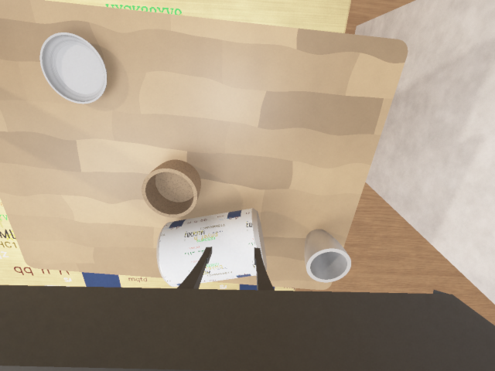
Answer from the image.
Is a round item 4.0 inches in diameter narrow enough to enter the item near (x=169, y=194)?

No

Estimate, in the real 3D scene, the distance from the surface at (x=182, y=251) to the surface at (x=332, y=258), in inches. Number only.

7.2

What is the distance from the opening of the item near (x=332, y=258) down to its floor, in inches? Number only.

1.9

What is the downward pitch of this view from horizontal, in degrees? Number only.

65

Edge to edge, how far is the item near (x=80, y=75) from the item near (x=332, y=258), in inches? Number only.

10.7

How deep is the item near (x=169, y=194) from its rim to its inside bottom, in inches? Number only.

1.0

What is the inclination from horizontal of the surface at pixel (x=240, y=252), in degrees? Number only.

24

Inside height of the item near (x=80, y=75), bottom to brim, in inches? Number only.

0.3

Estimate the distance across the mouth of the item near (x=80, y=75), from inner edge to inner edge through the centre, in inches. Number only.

2.2

